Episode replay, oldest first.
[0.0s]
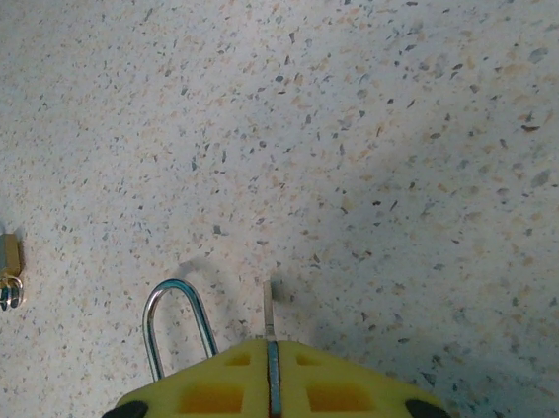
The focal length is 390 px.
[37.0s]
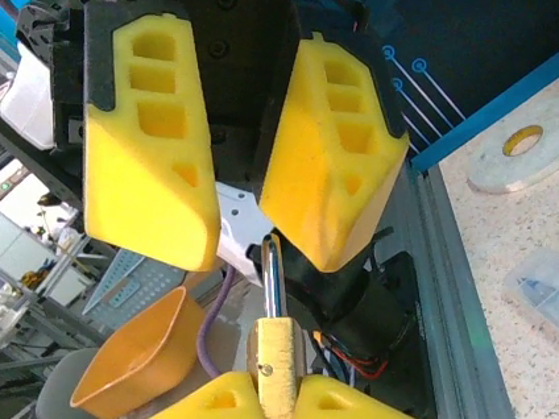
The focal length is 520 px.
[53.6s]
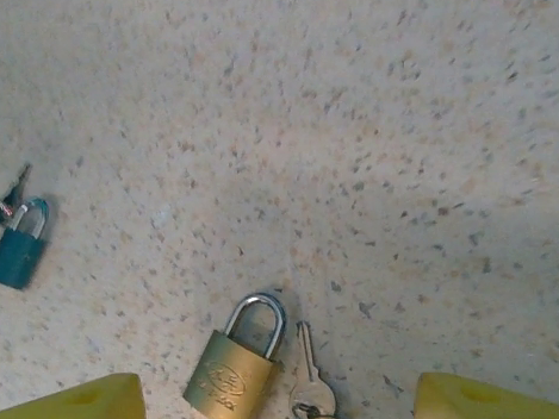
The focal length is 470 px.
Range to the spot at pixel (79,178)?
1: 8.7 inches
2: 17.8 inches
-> 1
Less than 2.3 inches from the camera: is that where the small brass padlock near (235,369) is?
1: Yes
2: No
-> 2
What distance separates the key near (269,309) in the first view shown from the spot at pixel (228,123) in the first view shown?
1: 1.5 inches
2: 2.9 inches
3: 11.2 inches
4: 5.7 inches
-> 2
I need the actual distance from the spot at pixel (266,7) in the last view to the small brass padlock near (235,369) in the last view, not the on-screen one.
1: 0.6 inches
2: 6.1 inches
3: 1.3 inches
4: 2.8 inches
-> 2
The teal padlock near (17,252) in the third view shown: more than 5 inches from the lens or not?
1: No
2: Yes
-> 2
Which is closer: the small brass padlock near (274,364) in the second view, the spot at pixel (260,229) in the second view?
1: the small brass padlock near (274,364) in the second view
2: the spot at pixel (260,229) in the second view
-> 1
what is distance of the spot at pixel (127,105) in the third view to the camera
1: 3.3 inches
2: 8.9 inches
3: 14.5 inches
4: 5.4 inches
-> 2
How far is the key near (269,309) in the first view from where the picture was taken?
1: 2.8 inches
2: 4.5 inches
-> 2
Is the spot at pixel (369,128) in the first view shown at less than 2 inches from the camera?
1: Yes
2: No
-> 2
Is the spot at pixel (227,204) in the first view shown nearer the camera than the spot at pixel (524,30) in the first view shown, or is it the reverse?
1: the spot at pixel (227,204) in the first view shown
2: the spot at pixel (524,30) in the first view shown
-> 2
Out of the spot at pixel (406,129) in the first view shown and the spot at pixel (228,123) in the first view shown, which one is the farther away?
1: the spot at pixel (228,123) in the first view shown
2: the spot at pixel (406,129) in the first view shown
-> 1
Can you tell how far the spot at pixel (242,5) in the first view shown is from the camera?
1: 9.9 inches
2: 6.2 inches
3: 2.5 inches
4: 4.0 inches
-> 2
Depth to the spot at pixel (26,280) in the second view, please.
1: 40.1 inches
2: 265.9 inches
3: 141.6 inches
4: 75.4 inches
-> 3
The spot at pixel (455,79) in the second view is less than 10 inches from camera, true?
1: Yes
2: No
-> 2
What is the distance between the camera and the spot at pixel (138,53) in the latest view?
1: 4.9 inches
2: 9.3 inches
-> 2
